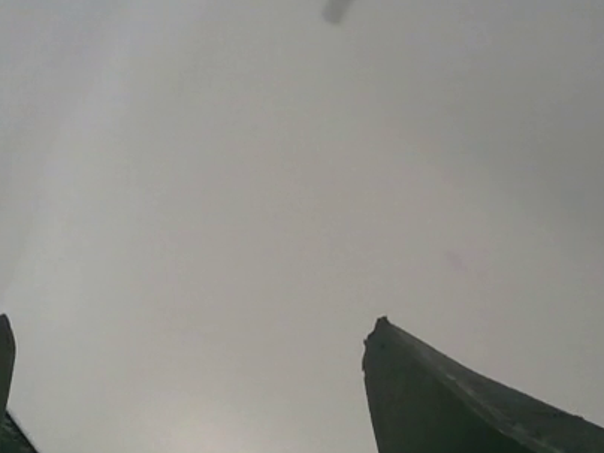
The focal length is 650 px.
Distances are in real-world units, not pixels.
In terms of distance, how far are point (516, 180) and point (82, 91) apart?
309 millimetres

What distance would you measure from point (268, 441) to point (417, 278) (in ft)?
0.392

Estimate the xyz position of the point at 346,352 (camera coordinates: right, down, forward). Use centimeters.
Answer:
(2.2, 6.7, 35.0)

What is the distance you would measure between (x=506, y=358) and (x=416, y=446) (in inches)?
8.63

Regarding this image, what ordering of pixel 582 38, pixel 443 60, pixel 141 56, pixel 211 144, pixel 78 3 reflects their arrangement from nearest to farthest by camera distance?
pixel 582 38, pixel 443 60, pixel 211 144, pixel 141 56, pixel 78 3

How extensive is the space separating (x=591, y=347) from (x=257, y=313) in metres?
0.167

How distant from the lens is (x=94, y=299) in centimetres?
41.9

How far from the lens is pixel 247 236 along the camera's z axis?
0.389m

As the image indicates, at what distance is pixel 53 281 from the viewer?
43.7 cm

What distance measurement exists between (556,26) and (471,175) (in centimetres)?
8.6

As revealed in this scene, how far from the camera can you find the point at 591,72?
1.127 ft

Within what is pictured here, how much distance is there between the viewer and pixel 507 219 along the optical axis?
1.112 ft

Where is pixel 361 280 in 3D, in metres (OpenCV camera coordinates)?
(0.030, 0.029, 0.357)

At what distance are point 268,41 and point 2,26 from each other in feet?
0.870

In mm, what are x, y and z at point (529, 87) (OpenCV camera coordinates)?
(113, -70, 352)

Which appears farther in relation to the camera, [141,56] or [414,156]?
[141,56]

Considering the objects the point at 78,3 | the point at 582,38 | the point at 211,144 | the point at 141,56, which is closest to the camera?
the point at 582,38

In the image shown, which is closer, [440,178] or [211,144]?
[440,178]

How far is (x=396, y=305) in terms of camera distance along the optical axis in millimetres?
347

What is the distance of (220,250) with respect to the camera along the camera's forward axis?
1.291 ft

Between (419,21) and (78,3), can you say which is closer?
(419,21)

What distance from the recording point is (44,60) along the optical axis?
0.496 meters

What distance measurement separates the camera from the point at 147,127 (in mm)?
438
